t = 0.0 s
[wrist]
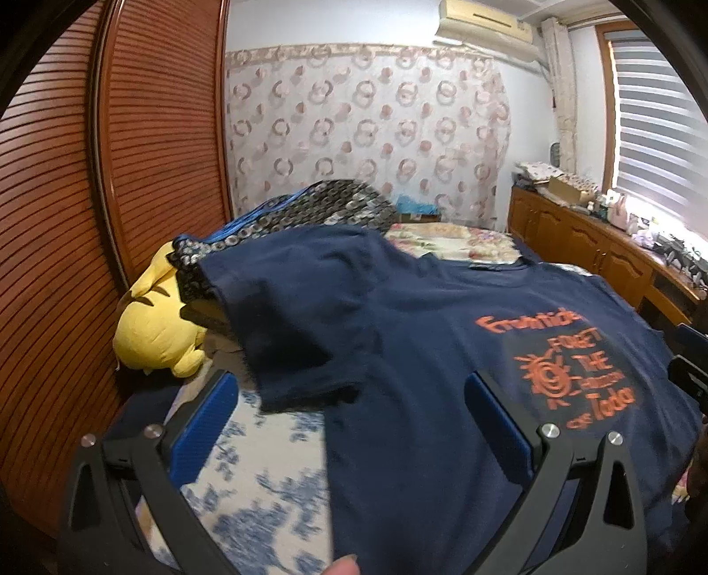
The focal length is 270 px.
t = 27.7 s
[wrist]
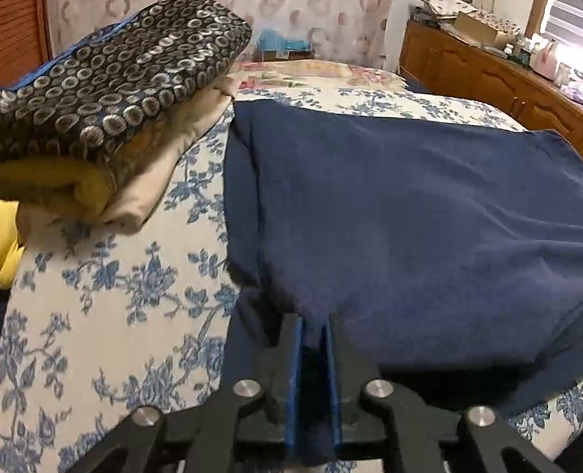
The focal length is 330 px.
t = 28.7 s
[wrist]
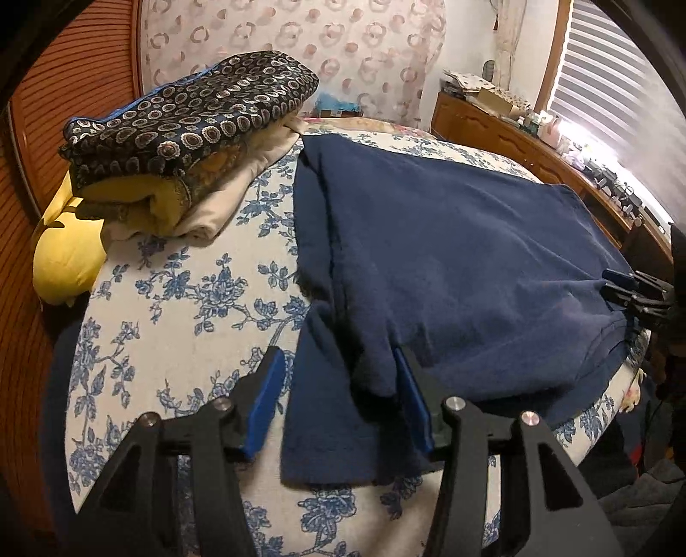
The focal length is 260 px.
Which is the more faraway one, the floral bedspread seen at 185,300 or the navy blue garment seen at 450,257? The navy blue garment.
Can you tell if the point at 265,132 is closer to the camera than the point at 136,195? No.
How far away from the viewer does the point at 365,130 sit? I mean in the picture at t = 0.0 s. 180.2 centimeters.
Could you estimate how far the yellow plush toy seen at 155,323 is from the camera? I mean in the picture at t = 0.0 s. 46.2 centimeters.
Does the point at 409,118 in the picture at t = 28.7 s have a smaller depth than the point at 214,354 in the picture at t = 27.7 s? No.
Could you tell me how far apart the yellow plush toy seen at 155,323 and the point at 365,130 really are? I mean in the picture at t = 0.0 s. 194.1 centimeters.
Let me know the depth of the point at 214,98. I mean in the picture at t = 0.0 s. 84.9 centimeters.
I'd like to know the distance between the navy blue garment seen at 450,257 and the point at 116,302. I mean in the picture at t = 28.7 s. 24.1 centimeters.
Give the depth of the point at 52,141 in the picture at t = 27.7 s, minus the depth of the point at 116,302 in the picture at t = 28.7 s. 4.0 centimeters.
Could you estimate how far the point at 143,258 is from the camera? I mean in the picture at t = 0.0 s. 60.2 centimeters.
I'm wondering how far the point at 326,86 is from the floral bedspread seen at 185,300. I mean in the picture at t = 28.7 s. 211.0 centimeters.
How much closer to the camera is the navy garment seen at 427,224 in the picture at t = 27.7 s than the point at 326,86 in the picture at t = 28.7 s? 137.6 centimeters.
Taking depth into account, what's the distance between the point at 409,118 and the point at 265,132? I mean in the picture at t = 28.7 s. 219.3 centimeters.
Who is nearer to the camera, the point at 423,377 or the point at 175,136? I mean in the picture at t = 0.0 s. The point at 423,377.
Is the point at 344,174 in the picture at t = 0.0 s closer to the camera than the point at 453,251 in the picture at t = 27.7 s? No.
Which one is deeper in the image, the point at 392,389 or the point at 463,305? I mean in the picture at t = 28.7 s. The point at 463,305.
